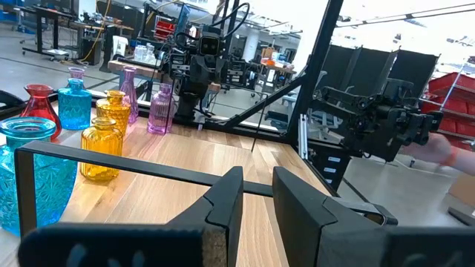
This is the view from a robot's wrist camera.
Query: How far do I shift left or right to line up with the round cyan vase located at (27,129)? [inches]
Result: left by 9.3 in
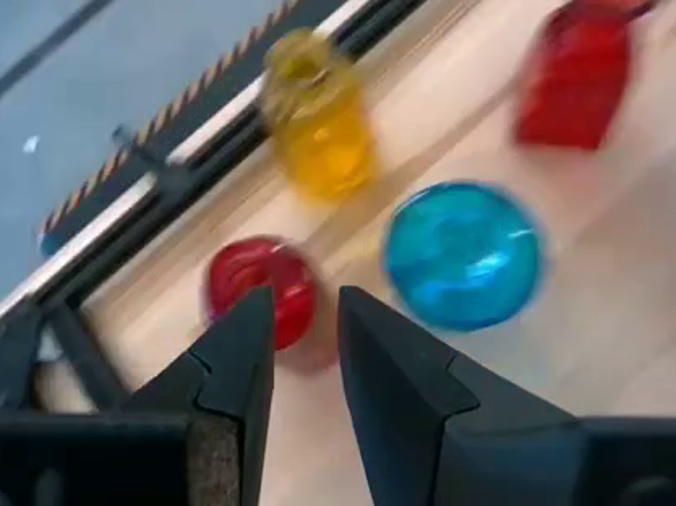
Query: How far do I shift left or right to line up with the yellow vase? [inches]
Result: right by 0.6 in
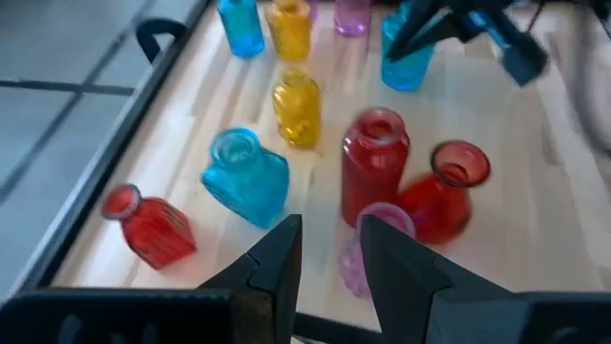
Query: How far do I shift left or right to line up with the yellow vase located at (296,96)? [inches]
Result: left by 1.0 in
